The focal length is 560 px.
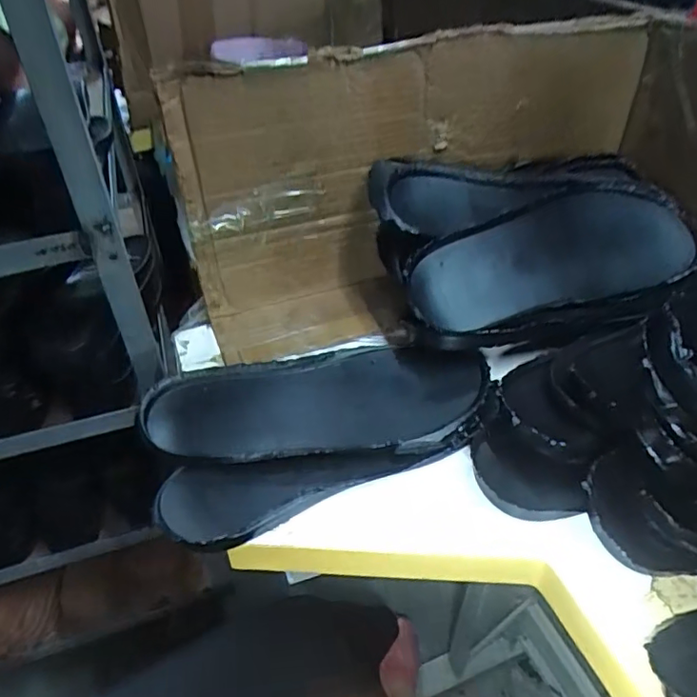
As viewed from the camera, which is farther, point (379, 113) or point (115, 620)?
point (115, 620)

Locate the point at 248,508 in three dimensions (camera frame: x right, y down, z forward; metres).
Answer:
(-0.072, 0.115, 0.405)

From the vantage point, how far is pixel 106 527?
81.3 centimetres

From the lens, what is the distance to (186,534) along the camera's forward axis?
0.386 meters

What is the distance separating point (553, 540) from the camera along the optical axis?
478 millimetres

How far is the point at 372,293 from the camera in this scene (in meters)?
0.610

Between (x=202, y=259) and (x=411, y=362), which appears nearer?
(x=411, y=362)

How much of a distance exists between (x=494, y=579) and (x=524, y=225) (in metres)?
0.311

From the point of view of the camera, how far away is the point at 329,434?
1.464 feet

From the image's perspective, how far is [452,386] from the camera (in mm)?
489

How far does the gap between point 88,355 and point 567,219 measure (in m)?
0.525

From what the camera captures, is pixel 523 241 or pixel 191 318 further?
pixel 191 318

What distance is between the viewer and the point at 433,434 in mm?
443

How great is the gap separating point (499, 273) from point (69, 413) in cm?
51.3

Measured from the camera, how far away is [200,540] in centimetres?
38.0

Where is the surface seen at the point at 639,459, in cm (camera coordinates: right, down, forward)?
(20.4, 7.8, 39.5)

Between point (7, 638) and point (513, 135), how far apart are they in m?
1.041

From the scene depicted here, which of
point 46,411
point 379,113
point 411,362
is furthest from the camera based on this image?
point 46,411

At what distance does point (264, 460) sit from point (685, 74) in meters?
0.554

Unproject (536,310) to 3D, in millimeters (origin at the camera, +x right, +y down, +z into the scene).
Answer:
(169, -34, 507)

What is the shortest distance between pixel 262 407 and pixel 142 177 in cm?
108.4

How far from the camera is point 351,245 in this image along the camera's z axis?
64.1cm

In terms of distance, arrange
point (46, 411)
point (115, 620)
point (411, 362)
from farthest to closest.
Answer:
point (115, 620) > point (46, 411) > point (411, 362)
